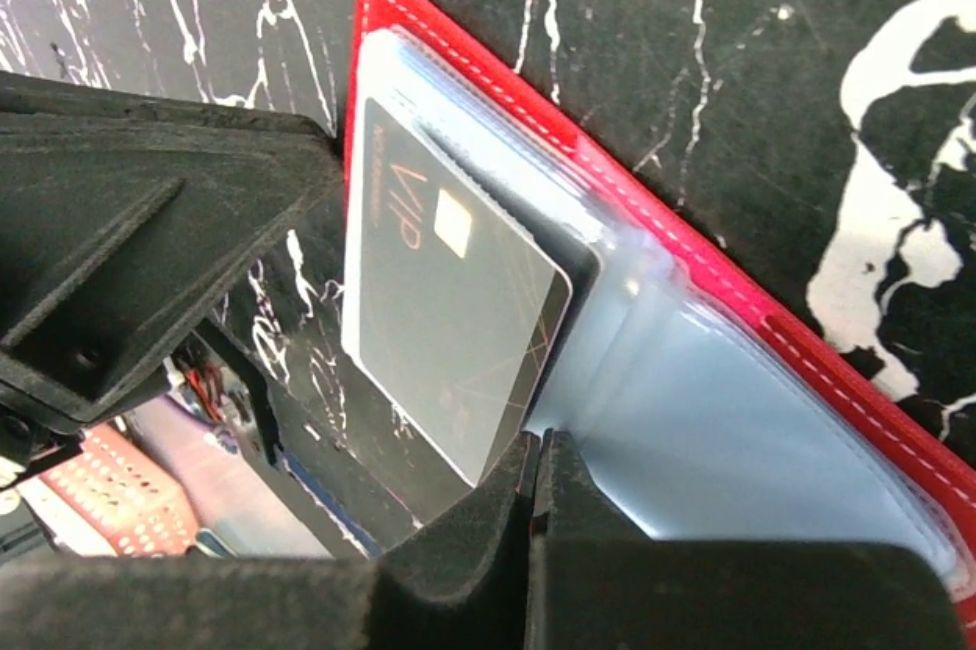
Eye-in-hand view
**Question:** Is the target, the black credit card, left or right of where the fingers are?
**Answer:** It's left for the black credit card.

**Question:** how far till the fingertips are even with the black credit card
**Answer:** 0.020 m or so.

